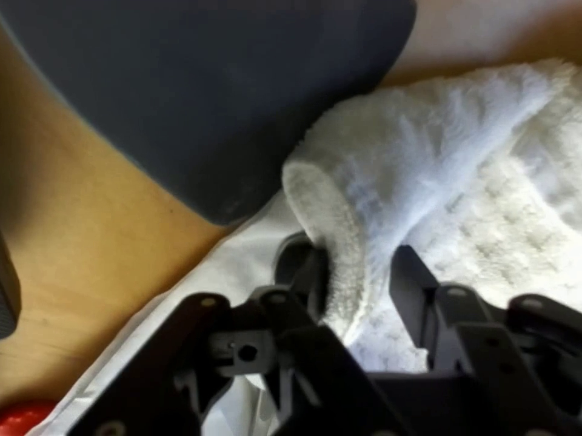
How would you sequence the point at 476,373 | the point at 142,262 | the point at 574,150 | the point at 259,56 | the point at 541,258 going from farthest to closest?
the point at 541,258
the point at 574,150
the point at 142,262
the point at 259,56
the point at 476,373

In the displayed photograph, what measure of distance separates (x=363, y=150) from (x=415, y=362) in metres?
0.121

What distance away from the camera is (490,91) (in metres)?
0.143

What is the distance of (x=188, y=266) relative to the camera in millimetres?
151

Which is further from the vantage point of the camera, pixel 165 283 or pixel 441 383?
pixel 165 283

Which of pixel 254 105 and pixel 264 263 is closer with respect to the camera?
pixel 254 105

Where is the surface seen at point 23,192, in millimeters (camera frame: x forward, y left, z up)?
(118, 72, 7)

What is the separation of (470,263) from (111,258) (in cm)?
14.5

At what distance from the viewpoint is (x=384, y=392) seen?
8.8 cm

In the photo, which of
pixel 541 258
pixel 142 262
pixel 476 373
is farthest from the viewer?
pixel 541 258

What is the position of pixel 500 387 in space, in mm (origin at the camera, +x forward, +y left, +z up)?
(83, -38, -31)

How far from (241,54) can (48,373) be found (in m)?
0.120

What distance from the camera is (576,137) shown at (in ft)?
0.561

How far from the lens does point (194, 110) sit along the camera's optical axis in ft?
0.364

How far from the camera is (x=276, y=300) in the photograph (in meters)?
0.125

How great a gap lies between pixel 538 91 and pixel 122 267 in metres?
0.155

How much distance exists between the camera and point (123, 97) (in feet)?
0.318

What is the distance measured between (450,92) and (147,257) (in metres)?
0.107

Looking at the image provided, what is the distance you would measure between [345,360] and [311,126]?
0.242 ft

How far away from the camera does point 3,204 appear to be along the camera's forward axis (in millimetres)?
118

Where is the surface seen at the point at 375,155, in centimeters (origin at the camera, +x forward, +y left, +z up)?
(12.1, -2.3, 1.7)

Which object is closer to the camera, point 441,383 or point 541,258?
point 441,383

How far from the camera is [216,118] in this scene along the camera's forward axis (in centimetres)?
11.6
